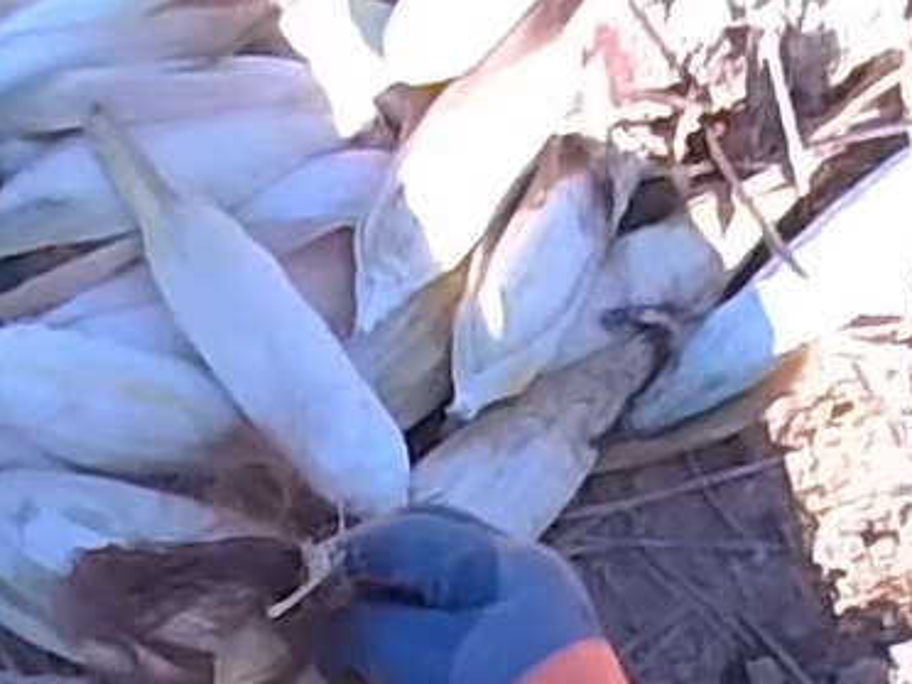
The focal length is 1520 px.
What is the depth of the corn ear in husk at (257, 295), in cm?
73.7
